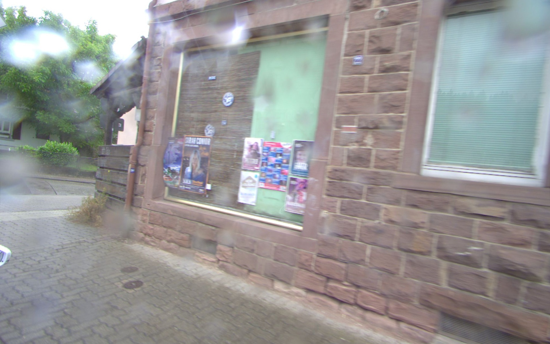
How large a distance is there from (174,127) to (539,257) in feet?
15.2

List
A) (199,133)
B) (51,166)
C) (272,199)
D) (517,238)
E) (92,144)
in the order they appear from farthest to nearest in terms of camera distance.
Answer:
(92,144) → (51,166) → (199,133) → (272,199) → (517,238)

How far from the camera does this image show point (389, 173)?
2.78 metres

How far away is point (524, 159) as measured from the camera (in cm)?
246

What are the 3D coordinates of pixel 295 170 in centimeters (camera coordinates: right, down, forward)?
(24, -11, 350)

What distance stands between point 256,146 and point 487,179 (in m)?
2.55

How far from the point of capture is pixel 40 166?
16.4 m

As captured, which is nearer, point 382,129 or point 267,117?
point 382,129

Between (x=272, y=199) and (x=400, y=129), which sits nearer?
(x=400, y=129)

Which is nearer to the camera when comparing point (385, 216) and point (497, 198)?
point (497, 198)

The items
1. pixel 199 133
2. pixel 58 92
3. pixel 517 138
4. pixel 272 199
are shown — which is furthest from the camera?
pixel 58 92

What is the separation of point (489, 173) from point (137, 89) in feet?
21.5

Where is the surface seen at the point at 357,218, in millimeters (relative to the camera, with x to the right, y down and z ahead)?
(813, 369, 2840)

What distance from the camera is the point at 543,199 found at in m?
2.19

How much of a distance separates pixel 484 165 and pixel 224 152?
122 inches

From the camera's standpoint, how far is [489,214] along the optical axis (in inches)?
91.9

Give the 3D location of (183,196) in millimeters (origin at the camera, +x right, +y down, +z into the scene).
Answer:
(-1520, 261, 4616)

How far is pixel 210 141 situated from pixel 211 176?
0.52 metres

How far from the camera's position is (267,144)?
148 inches

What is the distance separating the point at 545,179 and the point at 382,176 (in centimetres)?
128

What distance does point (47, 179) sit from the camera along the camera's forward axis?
15.2m

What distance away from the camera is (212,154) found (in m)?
4.22

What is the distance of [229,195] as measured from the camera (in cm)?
411
